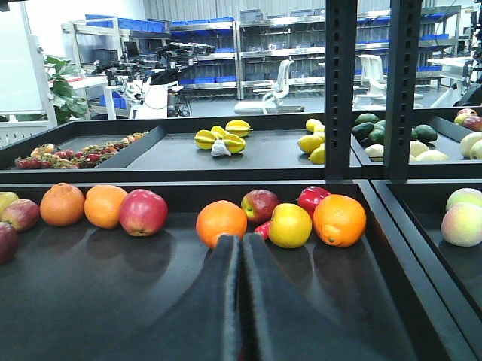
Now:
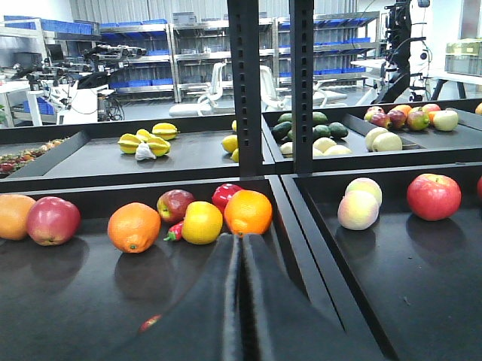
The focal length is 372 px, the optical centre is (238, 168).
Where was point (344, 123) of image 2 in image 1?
[432, 126]
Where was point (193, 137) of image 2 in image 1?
[265, 135]
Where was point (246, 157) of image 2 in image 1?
[333, 159]
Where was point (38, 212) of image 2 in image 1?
[130, 203]
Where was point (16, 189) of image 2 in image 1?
[105, 180]
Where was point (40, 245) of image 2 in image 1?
[130, 235]
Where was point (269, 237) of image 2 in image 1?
[361, 247]
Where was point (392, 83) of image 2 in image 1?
[480, 83]
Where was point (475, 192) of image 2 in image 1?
out of view
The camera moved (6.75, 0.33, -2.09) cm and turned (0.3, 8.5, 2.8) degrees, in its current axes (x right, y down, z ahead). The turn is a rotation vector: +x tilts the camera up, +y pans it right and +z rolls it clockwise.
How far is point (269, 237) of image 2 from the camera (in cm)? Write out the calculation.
In image 1: (361, 247)
Lens distortion: small
Corrected for the turn = (361, 247) rotated by (-0.3, -8.5, -2.8) degrees = (306, 241)
Shift in x = 306 − 269 = 37 px
Pixels from centre = 306 − 238 = 68 px
Depth = (focal length × move right − pixels from centre × move ahead) ÷ shift = (372 × 6.75 − 68 × (-2.09)) ÷ 37 = (2511 − (-142.12)) ÷ 37 = 2653.12 ÷ 37 = 71.7 cm
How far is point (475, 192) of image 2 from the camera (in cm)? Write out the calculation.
In image 1: out of view, so can't triangulate
Estimated depth ≈ 85.8 cm
